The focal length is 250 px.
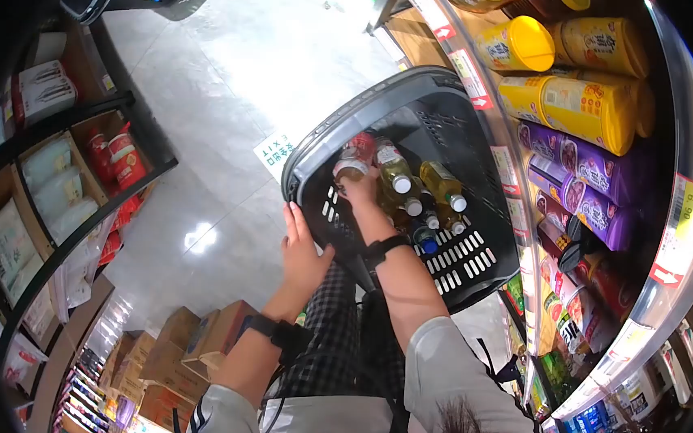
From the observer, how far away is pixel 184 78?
647 millimetres

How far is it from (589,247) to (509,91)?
298mm

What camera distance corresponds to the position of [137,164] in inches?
24.88

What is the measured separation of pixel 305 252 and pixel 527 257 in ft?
1.486

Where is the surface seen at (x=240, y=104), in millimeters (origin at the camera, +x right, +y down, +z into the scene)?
(-354, -379, 725)

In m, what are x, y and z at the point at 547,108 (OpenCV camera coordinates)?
(0.211, -0.122, 0.184)

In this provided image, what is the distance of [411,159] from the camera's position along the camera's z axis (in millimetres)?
802

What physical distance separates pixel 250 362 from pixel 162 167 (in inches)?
33.42

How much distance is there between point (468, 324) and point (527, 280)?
105.1cm

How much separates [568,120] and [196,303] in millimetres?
1634

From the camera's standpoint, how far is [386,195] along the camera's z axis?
2.244ft

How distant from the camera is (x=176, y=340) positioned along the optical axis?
101.7 cm

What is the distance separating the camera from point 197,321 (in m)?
1.198

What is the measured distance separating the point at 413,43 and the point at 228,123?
628 mm

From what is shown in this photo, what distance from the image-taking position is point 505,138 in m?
0.314

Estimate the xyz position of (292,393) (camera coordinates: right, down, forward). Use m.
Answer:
(-0.100, 0.310, 0.354)

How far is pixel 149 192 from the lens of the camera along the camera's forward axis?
79.8cm

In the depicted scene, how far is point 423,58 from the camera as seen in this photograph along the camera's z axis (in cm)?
55.4
